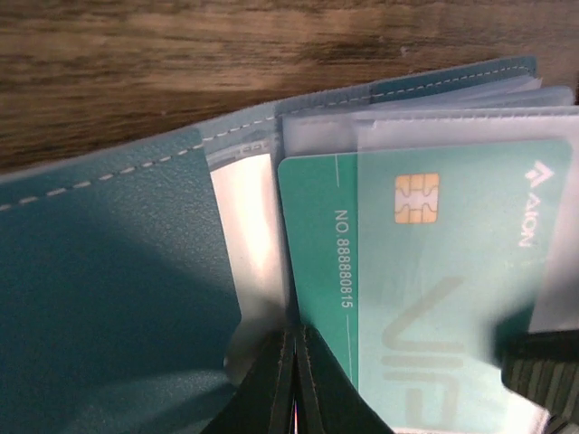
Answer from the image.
Operator: Work out how far the spot at pixel 464,65 is from the camera's viewpoint. Answer in a sentence.
Robot: It's roughly 3.6 inches from the lens.
Operator: The spot at pixel 370,180 to the flat teal-blue folding card holder @ 99,299, how far? Tell me briefly.
Robot: Approximately 2.1 inches.
Operator: Checking: how far is the spot at pixel 474,320 from my camera right now? Answer in a sentence.
Robot: It's 3.3 inches away.
Operator: Is the spot at pixel 370,180 less than 3.7 inches away from where the picture was taken?
Robot: yes
Operator: Distance from camera: which is greater, the flat teal-blue folding card holder @ 99,299 or the spot at pixel 441,308? Answer in a sentence.
Robot: The spot at pixel 441,308 is the farther one.
Operator: Find the distance between the spot at pixel 519,112 and the camera. Tell me briefly.
Robot: 2.4 inches.
Operator: Which is closest to the camera between the spot at pixel 125,358 and the spot at pixel 401,372? Tell me briefly.
Robot: Looks like the spot at pixel 125,358.
